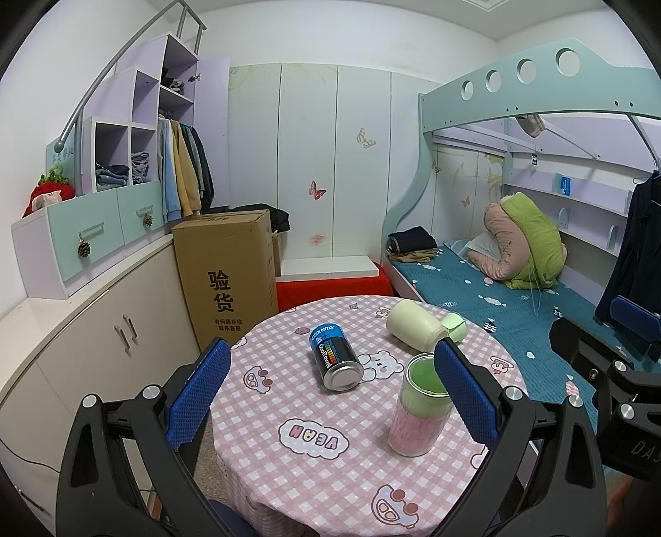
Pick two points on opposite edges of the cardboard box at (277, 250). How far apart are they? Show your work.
Real size ≈ 27.1 cm
Opposite edges: (276, 232), (280, 275)
Size in the image = √((280 − 276)² + (275 − 232)²) = 43 px
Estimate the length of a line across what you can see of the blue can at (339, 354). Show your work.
Real size ≈ 6.0 cm
Opposite edges: (318, 367), (351, 347)
Size in the image = √((351 − 318)² + (367 − 347)²) = 39 px
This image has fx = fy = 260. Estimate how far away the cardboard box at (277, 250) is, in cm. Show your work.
Depth = focal length × real size / size in the image = 260 × 27.1 / 43 = 163.9 cm
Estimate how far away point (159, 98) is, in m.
0.985
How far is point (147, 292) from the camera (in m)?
0.829
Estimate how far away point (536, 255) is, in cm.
117.3
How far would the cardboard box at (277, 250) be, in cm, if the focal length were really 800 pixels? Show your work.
Depth = focal length × real size / size in the image = 800 × 27.1 / 43 = 504.2 cm
